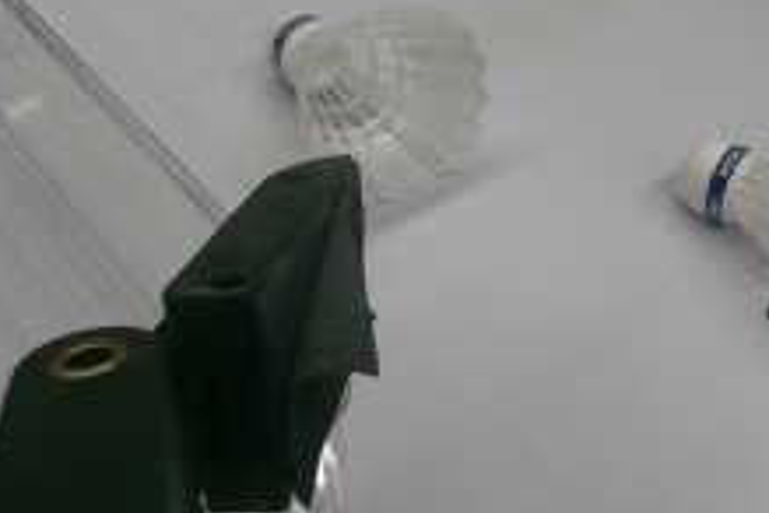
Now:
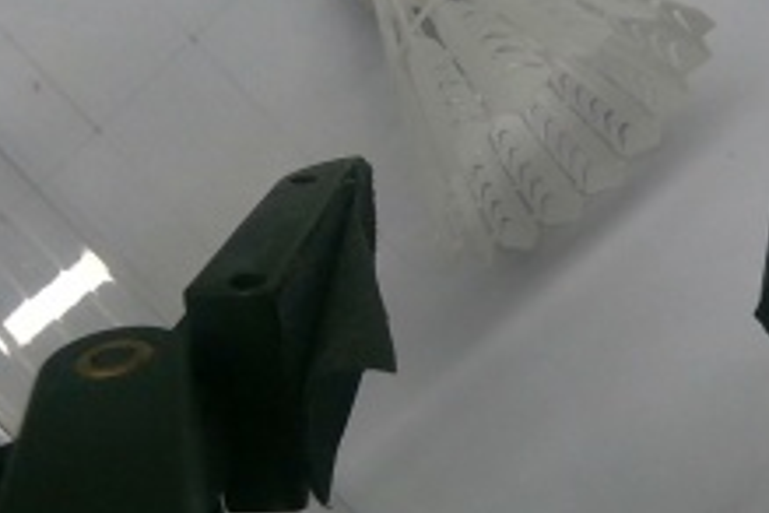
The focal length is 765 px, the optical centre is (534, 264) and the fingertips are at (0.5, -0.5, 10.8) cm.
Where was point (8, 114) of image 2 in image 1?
[15, 113]
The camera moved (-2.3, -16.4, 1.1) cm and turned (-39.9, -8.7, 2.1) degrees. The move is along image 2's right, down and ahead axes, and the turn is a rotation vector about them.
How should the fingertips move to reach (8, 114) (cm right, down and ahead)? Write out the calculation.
Match in image 1: (15, 113)
Lens distortion: small
Without the rotation = (15, 113) rotated by (39.9, 8.7, -2.1) degrees = (-50, -575)
Disparity in y = -575 - 114 = -689 px
Pixels from centre = -575 - 264 = -839 px
Depth = (focal length · move down - pixels from centre · move ahead) / disparity = (765 · (-16.4) - (-839) · 1.1) / (-689) = (-12546 - (-922.9)) / (-689) = -11623.1 / (-689) = 16.9 cm
Right of the camera = (x - centre x) · depth / focal length = (8 - 534) · 16.9 / 765 = -11.6 cm
Down from the camera = (y - centre y) · depth / focal length = (114 - 264) · 16.9 / 765 = -3.3 cm
Offset = (right, down, depth) - fingertips = (-11.6, -3.3, 16.9) - (0.5, -0.5, 10.8) = (-12.1, -2.8, 6.1) cm
Between the fingers? no
